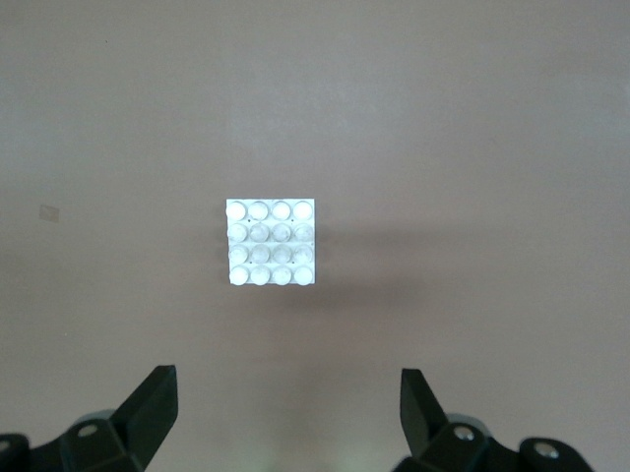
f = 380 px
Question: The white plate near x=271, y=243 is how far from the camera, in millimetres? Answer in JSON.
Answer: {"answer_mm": 556}

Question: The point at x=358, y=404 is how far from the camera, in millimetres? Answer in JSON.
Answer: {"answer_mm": 618}

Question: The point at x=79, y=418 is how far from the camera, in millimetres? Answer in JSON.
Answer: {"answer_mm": 633}

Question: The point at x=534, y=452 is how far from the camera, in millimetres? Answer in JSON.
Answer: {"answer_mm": 99}

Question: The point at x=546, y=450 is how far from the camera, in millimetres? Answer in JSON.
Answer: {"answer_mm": 99}

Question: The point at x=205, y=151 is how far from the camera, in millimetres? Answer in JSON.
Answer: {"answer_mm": 545}

